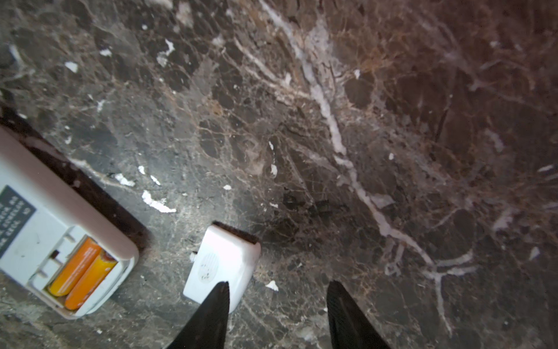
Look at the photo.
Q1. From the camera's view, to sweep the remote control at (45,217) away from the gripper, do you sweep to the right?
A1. No

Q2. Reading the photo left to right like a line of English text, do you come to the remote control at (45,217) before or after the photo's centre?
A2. Before

